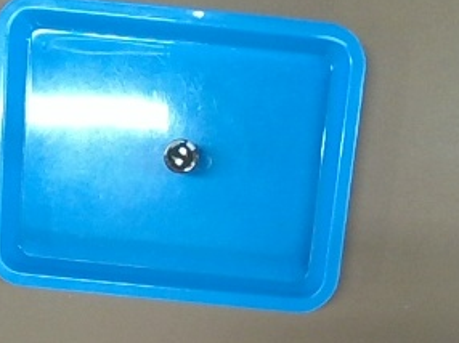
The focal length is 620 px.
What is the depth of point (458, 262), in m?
0.613
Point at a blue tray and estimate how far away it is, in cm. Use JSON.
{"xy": [174, 143], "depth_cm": 54.8}
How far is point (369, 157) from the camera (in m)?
0.596
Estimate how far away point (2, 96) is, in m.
0.564
